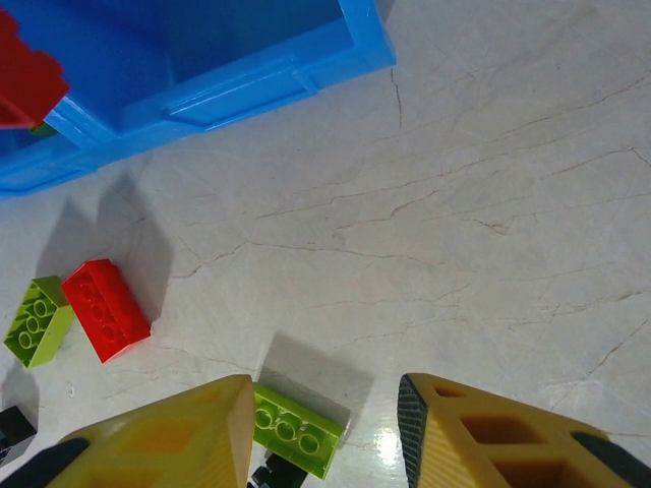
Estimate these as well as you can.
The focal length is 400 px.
[request] How far away does the lime-green brick at (296,430) sit from the point where this was shot? A rough figure will do. Don't use digits.
[reply] Nine inches.
[request] Please verify whether the lens is less than 20 inches from the point at (179,360).
[reply] Yep.
[request] Is the point at (48,424) farther from the camera than the point at (40,16)?
[reply] Yep.
[request] I want the one farther from the camera, the point at (466,107) or the point at (239,289).
[reply] The point at (239,289).
